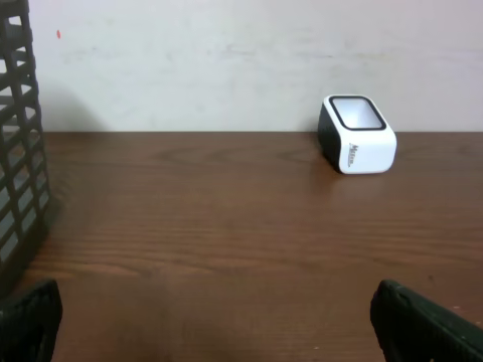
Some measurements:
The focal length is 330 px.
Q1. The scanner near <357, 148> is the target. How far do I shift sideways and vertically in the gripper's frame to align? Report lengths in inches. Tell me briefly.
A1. Move 8.2 inches to the right and 3.7 inches down.

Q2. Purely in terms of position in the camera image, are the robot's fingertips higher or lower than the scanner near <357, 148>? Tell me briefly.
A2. In the camera image, the robot's fingertips appear lower than the scanner near <357, 148>.

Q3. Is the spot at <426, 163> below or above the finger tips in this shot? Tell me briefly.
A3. The spot at <426, 163> appears above the finger tips in the shot.

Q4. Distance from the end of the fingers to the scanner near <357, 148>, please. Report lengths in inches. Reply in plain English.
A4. Straight-line range from the fingertips to the scanner near <357, 148>: 17.4 inches.

